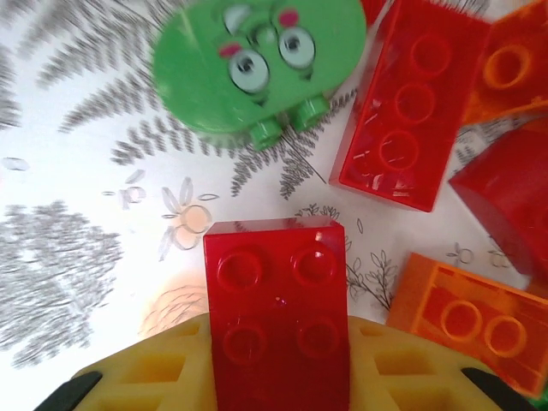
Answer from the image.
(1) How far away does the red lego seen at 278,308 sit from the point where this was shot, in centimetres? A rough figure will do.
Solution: 7 cm
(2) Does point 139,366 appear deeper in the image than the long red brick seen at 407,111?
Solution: no
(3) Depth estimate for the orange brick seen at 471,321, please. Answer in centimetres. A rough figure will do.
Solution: 11 cm
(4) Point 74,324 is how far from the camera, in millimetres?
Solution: 125 mm
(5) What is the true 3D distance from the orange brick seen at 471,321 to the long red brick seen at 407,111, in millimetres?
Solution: 72 mm
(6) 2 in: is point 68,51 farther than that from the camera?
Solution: yes
